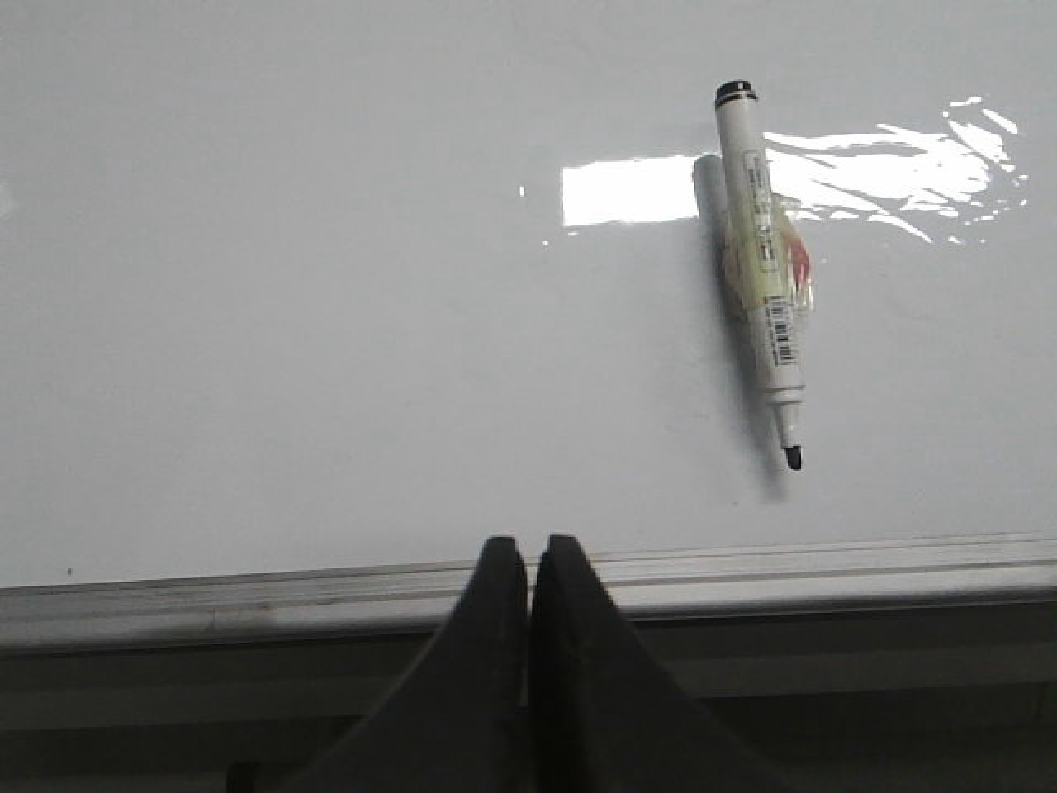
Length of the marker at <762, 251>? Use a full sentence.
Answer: The longest measurement of the marker at <762, 251> is around 136mm.
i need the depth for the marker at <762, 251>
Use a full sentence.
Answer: The marker at <762, 251> is at a depth of 276mm.
